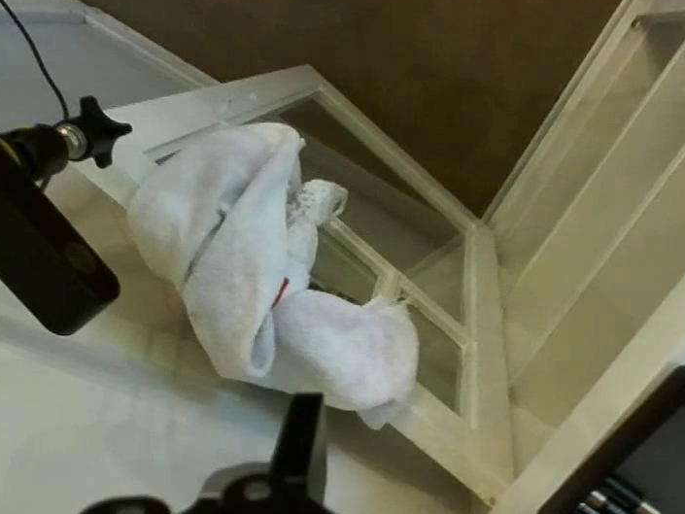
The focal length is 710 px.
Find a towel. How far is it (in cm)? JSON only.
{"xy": [228, 216], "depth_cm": 55.3}
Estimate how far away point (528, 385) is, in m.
0.86
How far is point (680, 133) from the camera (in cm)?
97.1
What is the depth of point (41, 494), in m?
0.45
